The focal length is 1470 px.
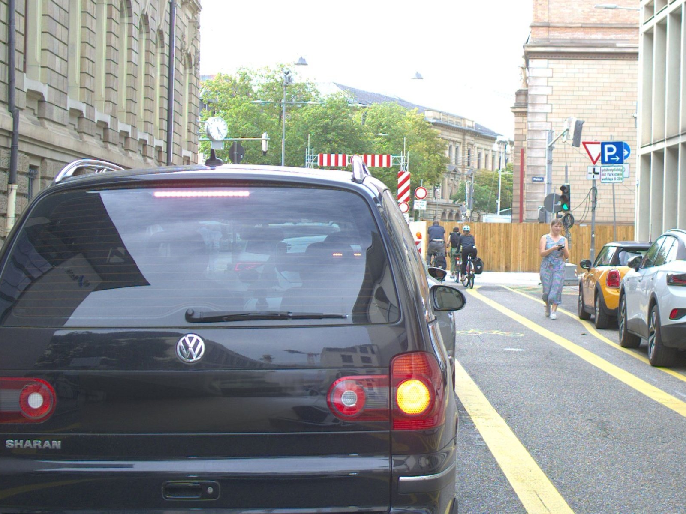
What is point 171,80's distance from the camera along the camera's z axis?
46.2m

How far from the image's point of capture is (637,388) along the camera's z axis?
14592 mm

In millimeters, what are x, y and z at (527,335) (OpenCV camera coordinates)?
(2672, 1132, 21232)

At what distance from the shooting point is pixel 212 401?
4.72 meters

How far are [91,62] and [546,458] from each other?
25.1 metres

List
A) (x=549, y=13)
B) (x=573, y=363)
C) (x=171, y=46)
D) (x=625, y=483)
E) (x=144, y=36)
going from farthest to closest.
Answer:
(x=549, y=13), (x=171, y=46), (x=144, y=36), (x=573, y=363), (x=625, y=483)

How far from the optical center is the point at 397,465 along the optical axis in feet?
15.5

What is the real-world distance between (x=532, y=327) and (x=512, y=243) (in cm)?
3635

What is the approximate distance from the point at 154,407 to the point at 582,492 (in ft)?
14.9

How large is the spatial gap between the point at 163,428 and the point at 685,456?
622 centimetres

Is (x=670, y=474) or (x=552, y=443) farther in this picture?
(x=552, y=443)

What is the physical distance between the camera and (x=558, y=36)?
64.1 meters

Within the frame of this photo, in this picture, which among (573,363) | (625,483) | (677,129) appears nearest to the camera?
(625,483)

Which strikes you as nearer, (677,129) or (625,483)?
(625,483)

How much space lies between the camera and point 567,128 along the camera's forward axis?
2523 inches

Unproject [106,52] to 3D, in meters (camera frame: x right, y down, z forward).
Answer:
(-5.47, -4.70, 34.03)

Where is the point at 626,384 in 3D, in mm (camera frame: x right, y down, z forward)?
(2908, 1300, 15019)

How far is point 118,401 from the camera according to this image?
182 inches

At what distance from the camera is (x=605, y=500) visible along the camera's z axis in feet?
27.7

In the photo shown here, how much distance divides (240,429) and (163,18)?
39.0m

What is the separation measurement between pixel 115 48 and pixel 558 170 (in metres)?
31.6

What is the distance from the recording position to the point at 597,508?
8104 millimetres
